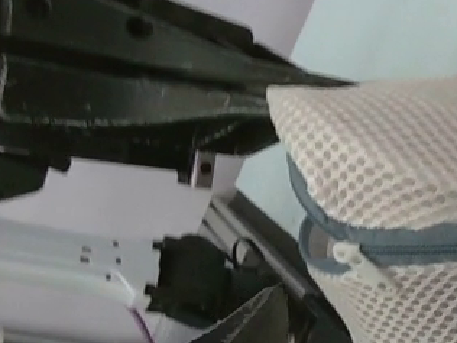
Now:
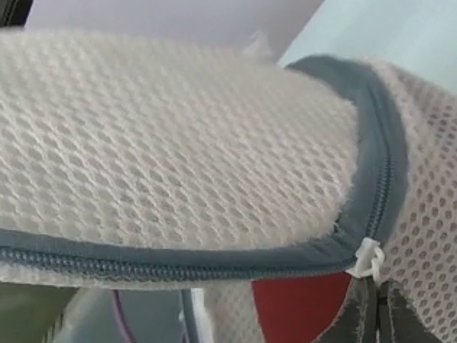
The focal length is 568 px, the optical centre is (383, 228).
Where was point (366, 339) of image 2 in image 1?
on the gripper
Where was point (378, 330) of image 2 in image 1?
on the gripper
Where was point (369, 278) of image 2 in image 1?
moved
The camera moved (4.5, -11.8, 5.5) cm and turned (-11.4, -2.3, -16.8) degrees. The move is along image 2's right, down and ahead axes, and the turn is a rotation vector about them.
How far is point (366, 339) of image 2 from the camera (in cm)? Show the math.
Match in image 1: it moves with the camera, so can't triangulate
Depth by eye ≈ 10.0 cm
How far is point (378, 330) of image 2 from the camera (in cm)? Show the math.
Match in image 1: it moves with the camera, so can't triangulate
Depth by eye ≈ 10.7 cm
